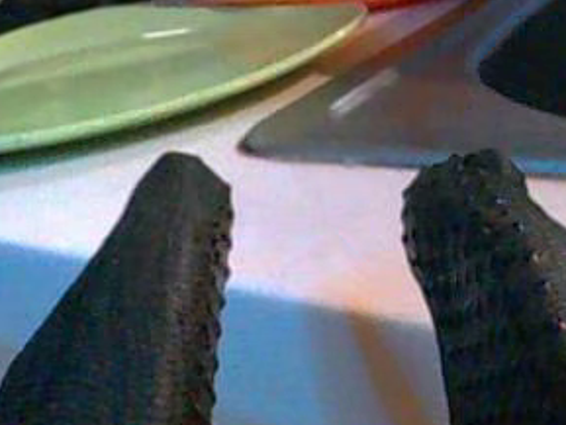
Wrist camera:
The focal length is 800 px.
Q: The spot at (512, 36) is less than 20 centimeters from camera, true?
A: no
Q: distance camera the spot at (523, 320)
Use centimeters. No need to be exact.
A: 7 centimeters
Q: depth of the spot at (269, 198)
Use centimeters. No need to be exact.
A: 21 centimeters
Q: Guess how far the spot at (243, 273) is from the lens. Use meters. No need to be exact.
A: 0.18 meters
